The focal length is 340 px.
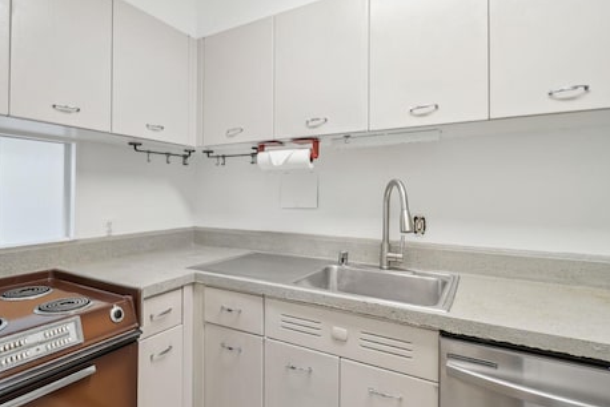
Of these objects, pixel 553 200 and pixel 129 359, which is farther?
pixel 553 200

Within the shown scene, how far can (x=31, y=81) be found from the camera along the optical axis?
1.12m

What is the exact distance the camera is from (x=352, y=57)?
1.47m

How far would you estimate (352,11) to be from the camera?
146cm

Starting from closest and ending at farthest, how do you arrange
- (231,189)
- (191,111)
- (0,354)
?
1. (0,354)
2. (191,111)
3. (231,189)

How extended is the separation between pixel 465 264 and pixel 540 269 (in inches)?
10.4

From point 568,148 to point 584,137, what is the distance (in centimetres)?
6

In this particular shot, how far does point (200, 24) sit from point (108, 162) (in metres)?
1.06

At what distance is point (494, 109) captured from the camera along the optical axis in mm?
1250

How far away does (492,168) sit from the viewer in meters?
1.60

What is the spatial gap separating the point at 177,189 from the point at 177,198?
63 mm

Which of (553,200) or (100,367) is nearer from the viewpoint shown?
(100,367)

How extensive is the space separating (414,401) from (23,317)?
4.22 ft

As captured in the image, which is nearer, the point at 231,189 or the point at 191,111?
the point at 191,111

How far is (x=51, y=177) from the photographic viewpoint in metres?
1.61

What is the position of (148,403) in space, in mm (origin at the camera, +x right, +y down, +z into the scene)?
(-637, 805, 1324)

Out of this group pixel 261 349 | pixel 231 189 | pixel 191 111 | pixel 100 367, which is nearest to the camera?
pixel 100 367

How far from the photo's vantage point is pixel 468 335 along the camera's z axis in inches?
41.9

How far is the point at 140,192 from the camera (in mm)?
1953

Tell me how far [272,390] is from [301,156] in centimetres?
103

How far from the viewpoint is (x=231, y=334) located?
1446mm

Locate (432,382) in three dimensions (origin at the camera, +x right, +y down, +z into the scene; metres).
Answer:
(0.38, 0.55, 1.11)

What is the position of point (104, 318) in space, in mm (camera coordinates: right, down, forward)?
(-694, 395, 1107)
